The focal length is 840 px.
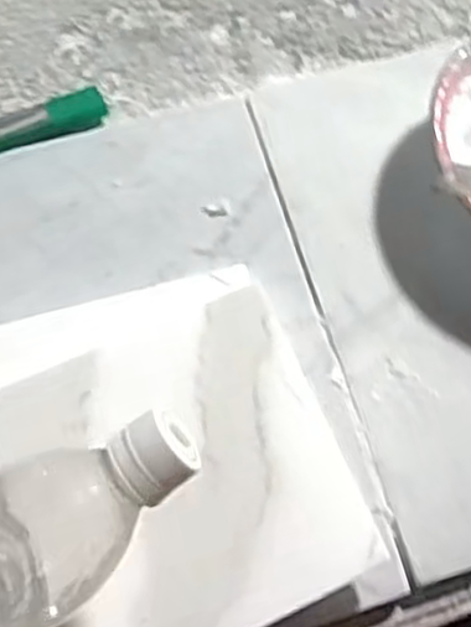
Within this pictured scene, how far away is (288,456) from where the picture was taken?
1.369 ft

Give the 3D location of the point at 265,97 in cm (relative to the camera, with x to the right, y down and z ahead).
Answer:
(2.0, -14.0, 53.1)

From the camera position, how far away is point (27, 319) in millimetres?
470

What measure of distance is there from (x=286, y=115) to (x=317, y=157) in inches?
1.48

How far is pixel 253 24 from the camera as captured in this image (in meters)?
0.559

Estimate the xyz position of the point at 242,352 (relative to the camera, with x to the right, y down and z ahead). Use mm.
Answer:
(4, 19, 439)

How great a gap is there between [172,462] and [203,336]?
0.409 ft

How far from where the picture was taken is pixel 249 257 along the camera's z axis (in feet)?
1.604

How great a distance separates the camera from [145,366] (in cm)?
43.6

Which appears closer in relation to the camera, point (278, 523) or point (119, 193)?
point (278, 523)

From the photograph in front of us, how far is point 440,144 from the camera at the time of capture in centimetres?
46.0

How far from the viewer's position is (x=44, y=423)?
43.0cm

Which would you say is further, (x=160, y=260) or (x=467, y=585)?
(x=160, y=260)

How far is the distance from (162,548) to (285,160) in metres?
0.235

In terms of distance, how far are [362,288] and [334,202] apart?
0.057m

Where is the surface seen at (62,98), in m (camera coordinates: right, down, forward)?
(-0.109, -0.136, 0.527)

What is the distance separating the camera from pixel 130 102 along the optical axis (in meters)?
0.542

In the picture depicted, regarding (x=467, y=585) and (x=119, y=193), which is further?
(x=119, y=193)

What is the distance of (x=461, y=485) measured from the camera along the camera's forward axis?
44.1 cm

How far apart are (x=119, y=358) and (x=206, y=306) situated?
5.2cm

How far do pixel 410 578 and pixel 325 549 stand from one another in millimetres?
53
